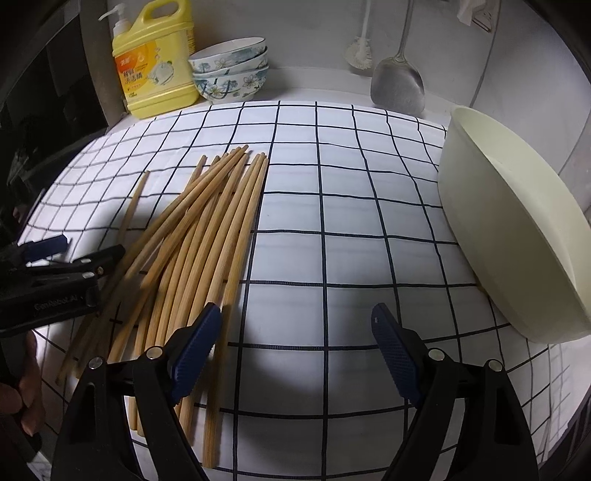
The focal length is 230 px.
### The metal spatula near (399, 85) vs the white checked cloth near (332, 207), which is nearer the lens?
the white checked cloth

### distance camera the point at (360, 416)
9.7 centimeters

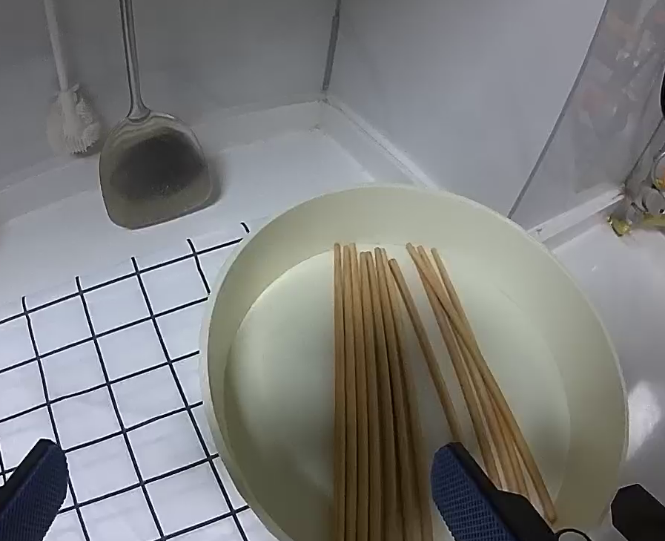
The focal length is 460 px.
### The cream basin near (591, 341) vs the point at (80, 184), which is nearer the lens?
the cream basin near (591, 341)

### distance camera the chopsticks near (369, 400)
29.3 centimeters

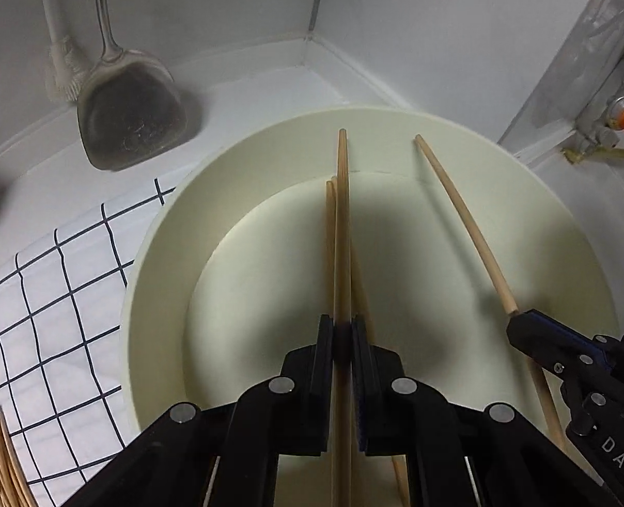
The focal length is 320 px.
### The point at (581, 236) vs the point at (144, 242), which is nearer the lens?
the point at (144, 242)

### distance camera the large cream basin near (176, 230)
15.0 centimeters

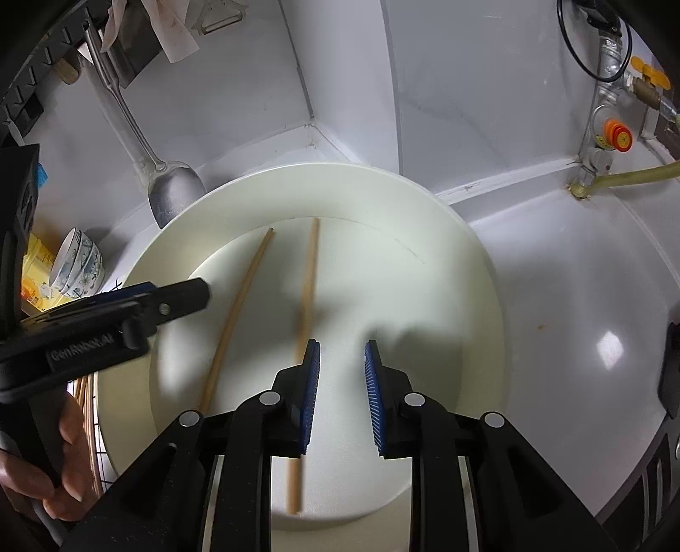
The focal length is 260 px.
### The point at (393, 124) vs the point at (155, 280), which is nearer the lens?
the point at (393, 124)

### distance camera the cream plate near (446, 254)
16.4 centimeters

